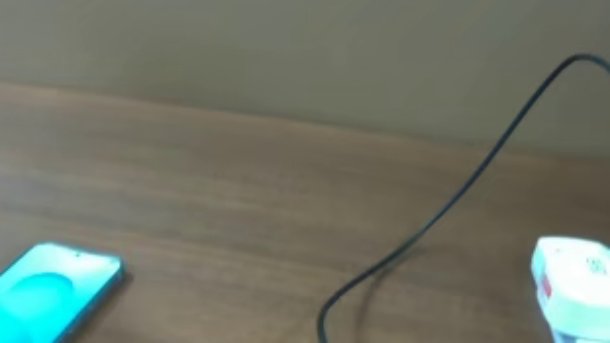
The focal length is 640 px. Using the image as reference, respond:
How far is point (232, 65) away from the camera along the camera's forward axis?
651mm

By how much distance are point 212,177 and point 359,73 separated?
0.188m

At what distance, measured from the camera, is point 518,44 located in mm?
586

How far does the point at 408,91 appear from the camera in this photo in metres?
0.627

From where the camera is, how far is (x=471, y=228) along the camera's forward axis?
0.498 meters

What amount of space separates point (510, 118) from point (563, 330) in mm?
302

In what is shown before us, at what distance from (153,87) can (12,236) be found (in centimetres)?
27.0

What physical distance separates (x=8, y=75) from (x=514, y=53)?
54.2 cm

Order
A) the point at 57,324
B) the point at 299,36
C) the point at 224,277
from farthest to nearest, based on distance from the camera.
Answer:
1. the point at 299,36
2. the point at 224,277
3. the point at 57,324

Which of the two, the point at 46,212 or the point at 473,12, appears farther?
the point at 473,12

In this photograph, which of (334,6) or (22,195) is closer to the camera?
(22,195)

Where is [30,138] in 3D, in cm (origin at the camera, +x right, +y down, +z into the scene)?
(-25.3, -3.1, 58.4)

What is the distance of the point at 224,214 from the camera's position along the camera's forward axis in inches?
19.41

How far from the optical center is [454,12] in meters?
0.583

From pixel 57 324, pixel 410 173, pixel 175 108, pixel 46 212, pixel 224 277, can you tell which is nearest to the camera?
pixel 57 324

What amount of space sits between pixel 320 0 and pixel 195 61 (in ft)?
0.486

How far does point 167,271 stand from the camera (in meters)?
0.428

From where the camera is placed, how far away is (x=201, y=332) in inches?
14.93

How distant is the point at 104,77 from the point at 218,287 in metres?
0.360

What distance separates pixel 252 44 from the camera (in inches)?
24.99

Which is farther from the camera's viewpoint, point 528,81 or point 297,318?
point 528,81

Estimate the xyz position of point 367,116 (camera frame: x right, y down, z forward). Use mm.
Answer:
(64, -56, 648)

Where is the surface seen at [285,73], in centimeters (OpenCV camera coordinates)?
(-2.0, -10.0, 64.3)
